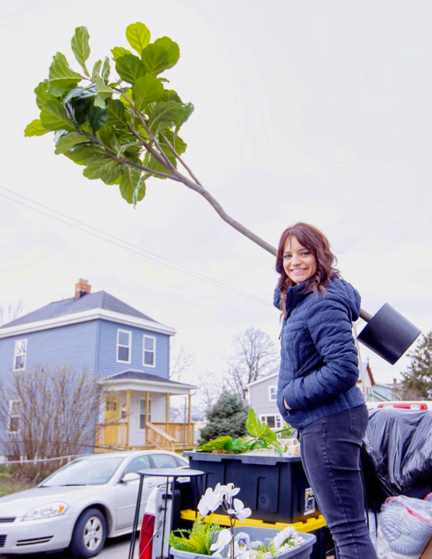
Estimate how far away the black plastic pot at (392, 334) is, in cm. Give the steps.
Edge pixels: (370, 319), (407, 350)
Real span ≈ 19.9 cm
Span in the image = √((407 − 370)² + (350 − 319)²) = 48 px
Focal length ≈ 470 px
Depth = focal length × real span ÷ span in the image = 470 × 19.9 ÷ 48 = 194.9 cm
